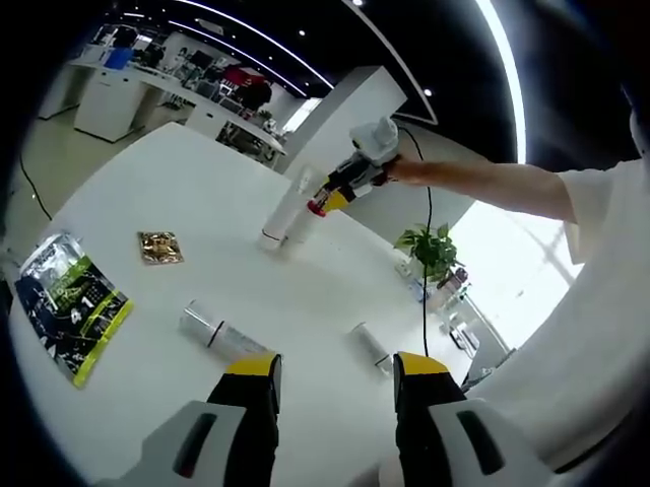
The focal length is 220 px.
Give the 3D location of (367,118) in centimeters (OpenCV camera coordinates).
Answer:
(44.1, -188.4, 244.9)

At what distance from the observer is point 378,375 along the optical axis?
337 mm

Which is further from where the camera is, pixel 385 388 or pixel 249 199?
pixel 249 199

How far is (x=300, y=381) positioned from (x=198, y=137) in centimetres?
92.5

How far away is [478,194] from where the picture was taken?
315mm

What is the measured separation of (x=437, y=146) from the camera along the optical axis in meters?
2.70

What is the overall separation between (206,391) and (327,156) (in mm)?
2918

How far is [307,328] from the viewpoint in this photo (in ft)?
1.06

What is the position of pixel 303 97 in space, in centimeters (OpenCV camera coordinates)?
(-88.3, -447.6, 477.3)

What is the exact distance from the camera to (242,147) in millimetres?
2804

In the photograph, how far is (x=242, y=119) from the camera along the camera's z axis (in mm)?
2329

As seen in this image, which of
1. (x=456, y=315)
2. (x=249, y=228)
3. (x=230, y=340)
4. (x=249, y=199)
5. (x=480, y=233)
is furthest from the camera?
(x=480, y=233)

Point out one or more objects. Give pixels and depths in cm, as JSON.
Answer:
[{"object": "white counter", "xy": [163, 183], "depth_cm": 30.9}, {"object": "white bottle", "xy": [282, 215], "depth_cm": 37.9}]

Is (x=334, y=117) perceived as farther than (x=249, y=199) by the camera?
Yes

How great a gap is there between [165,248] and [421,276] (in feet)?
3.56

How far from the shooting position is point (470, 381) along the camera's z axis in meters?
1.16

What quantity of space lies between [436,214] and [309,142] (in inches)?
73.75

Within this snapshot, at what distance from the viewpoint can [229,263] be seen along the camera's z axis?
309mm
